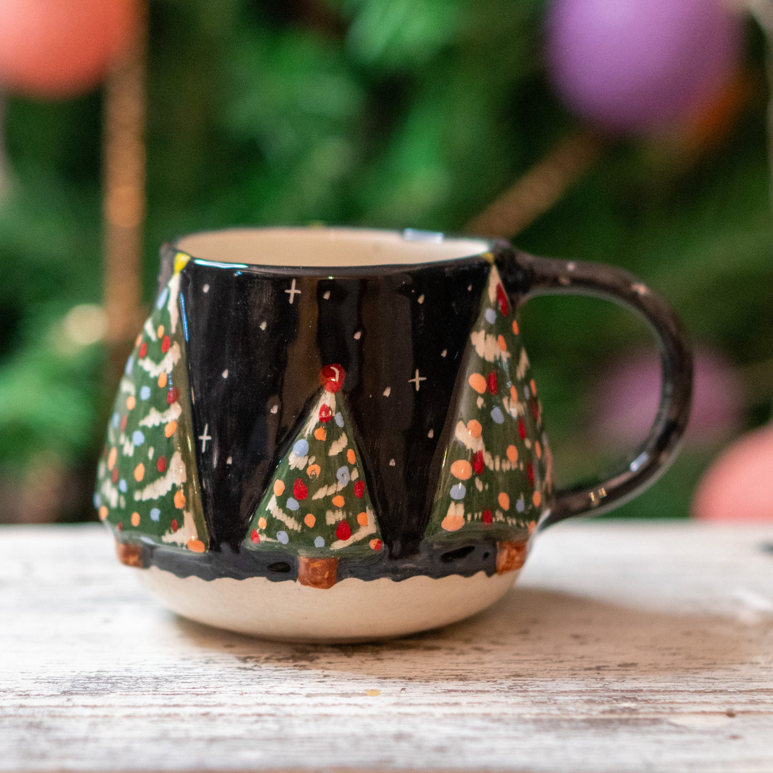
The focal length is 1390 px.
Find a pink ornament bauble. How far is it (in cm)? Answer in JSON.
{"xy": [642, 398], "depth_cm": 52.4}
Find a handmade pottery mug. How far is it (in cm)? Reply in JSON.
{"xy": [350, 427], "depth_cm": 29.9}
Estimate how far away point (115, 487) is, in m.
0.320
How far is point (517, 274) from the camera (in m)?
0.328
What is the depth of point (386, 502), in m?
0.300
